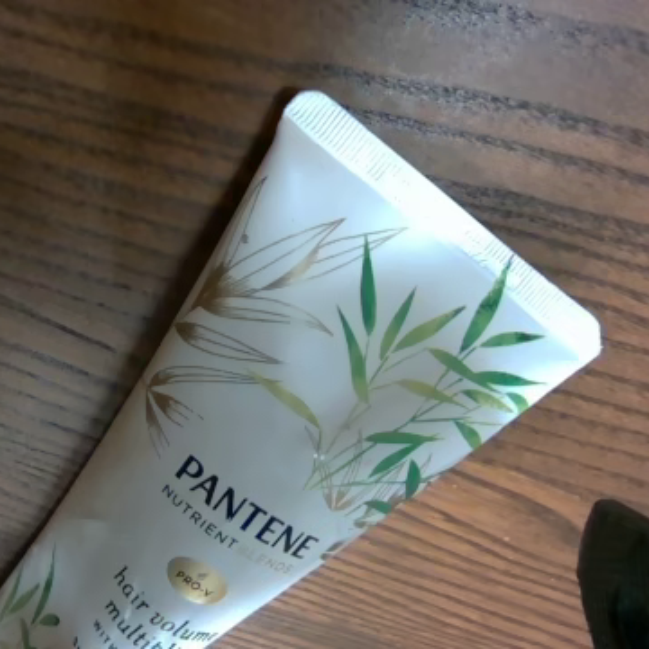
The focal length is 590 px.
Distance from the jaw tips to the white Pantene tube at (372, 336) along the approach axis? Still 0.027 m.
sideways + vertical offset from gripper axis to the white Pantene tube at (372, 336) Shift 0.021 m right and 0.022 m up.
